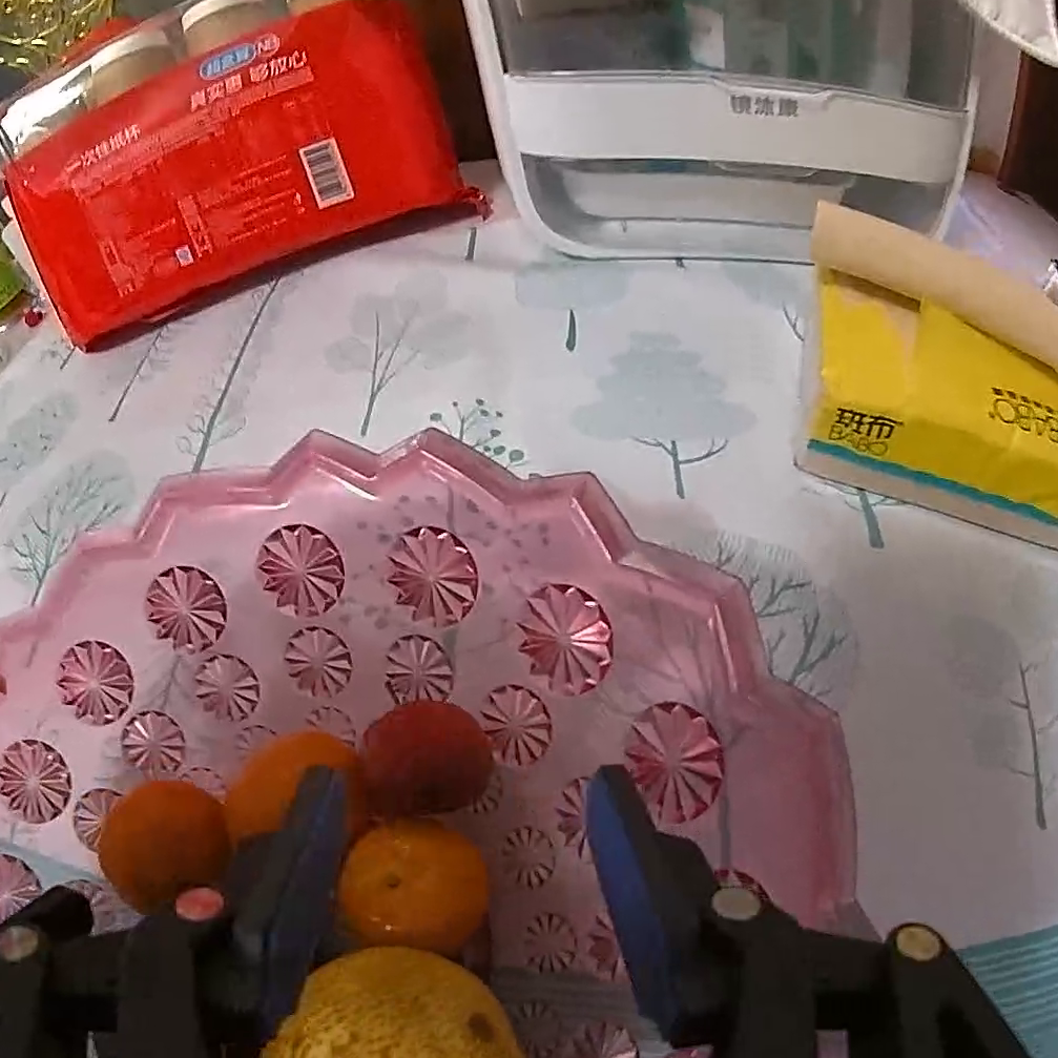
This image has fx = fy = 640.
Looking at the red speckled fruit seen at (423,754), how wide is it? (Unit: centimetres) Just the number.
3.4

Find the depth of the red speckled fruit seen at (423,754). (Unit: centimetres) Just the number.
16.3

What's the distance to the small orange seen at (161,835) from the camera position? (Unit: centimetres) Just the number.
16.1

